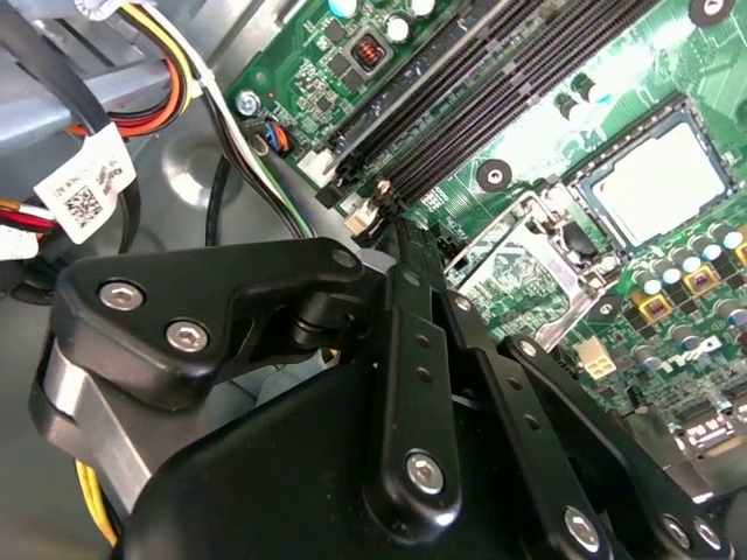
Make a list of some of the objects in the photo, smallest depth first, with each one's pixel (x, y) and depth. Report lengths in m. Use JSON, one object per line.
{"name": "black cable", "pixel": [44, 64], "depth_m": 0.082}
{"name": "white QR code tag", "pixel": [81, 195], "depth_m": 0.085}
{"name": "yellow cable", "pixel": [138, 15], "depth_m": 0.116}
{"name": "black cable", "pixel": [25, 293], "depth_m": 0.123}
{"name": "black cable", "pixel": [149, 112], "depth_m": 0.126}
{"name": "yellow cable", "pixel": [88, 480], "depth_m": 0.131}
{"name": "white plastic connector", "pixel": [319, 167], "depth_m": 0.133}
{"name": "green motherboard", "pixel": [605, 224], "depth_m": 0.162}
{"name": "black cable", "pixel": [223, 169], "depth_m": 0.167}
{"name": "white plastic connector", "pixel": [594, 357], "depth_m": 0.188}

